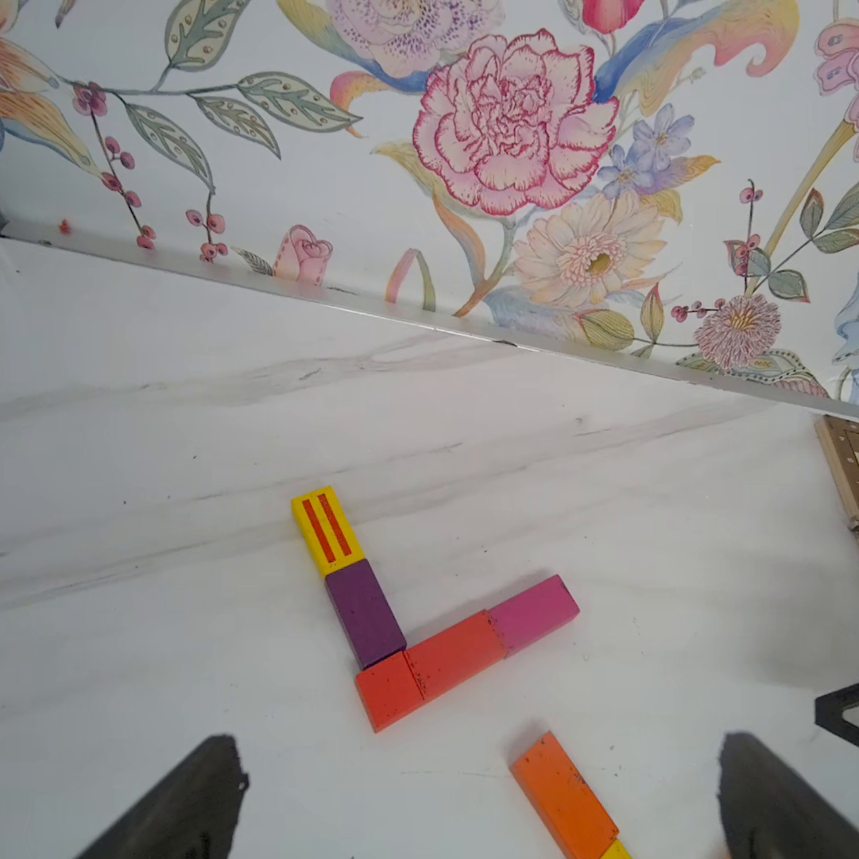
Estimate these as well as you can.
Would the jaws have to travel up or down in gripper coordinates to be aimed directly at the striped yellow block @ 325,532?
Down.
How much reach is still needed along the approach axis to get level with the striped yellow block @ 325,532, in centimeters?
Around 23.1 cm.
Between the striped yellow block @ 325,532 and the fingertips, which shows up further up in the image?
The striped yellow block @ 325,532.
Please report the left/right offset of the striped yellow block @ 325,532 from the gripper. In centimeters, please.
Left by 10.2 cm.
